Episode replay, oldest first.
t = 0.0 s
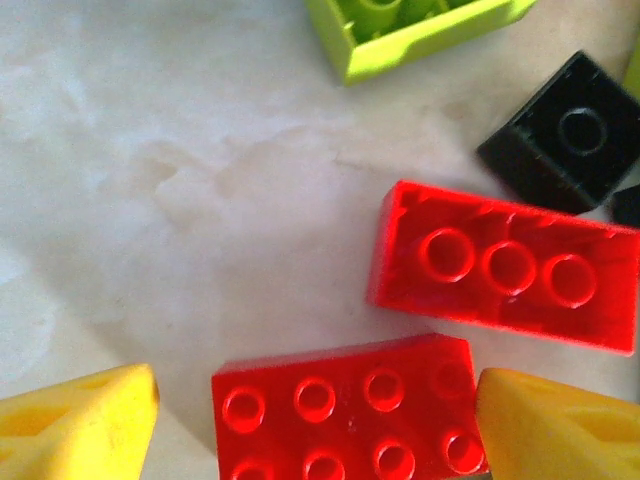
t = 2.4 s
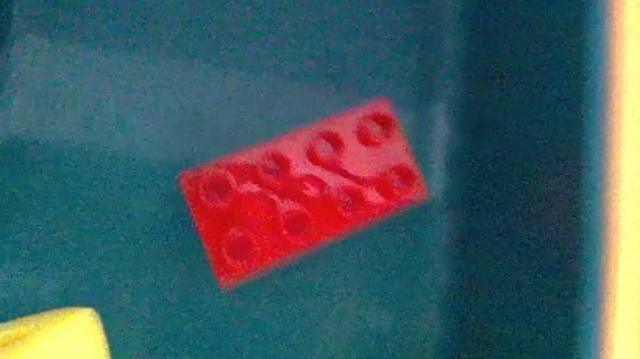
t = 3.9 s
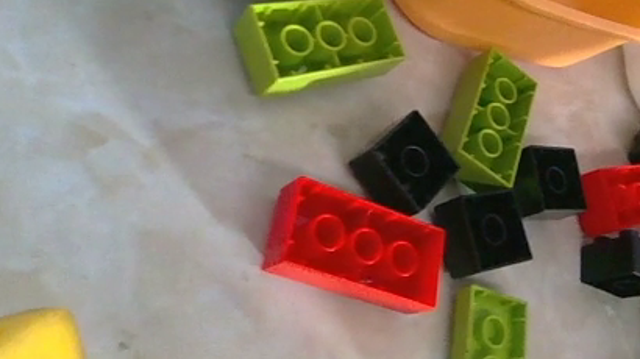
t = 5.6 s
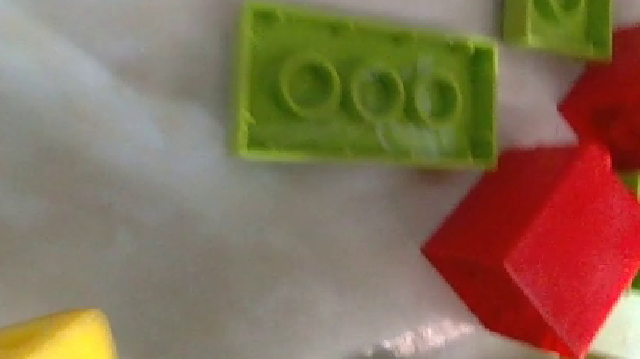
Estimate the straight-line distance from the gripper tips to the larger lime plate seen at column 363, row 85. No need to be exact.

61 millimetres

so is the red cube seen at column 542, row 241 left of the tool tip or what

no

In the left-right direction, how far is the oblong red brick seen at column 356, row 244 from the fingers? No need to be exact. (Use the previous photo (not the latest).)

left 11 millimetres

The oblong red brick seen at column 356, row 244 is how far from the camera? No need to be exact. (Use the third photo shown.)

225 millimetres

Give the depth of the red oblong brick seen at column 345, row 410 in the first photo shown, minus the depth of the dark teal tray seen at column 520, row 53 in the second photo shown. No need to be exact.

-89 millimetres

